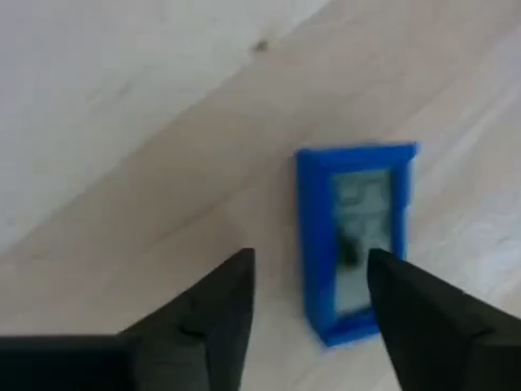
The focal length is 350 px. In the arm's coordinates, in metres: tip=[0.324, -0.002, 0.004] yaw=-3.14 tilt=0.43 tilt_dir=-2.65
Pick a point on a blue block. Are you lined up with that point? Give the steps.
Blue block: at (357, 217)
Where the gripper would land: (311, 261)
Gap right in the image ≈ 0.014 m
Gap up in the image ≈ 0.013 m
Image right, in the arm's axes = (cos(yaw), sin(yaw)) = (cos(-3.14), sin(-3.14)) = (-1.000, -0.002)
Image up, in the arm's axes = (-sin(yaw), cos(yaw)) = (0.002, -1.000)
Move = gap right × image right + gap up × image up = 0.014 × (-1.000, -0.002) + 0.013 × (0.002, -1.000) = (-0.014, -0.013) m
New position = tip + move = (0.324, -0.002) + (-0.014, -0.013) = (0.310, -0.015) m
Distance to move = √((-0.014)² + (-0.013)²) = 0.019 m
Lined up (within 0.02 m)? 0.019 < 0.02, so yes
